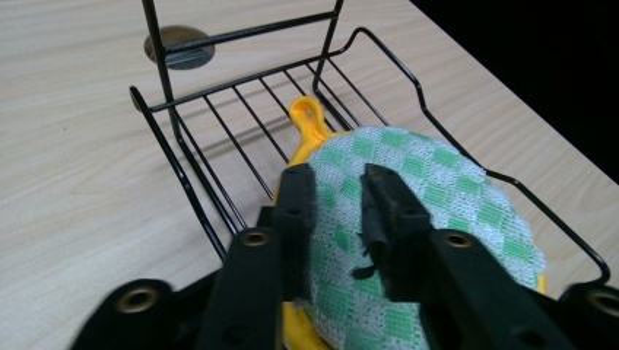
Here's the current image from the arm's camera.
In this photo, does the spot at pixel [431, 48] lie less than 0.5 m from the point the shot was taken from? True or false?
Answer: true
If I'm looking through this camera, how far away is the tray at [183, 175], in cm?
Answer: It's roughly 12.3 cm from the lens.
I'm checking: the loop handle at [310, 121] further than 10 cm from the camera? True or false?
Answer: true
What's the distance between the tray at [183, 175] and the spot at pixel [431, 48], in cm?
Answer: 27.5 cm
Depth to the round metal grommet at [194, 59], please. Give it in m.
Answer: Looks like 0.234 m.
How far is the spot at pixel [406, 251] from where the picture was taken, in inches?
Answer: It's roughly 2.9 in from the lens.
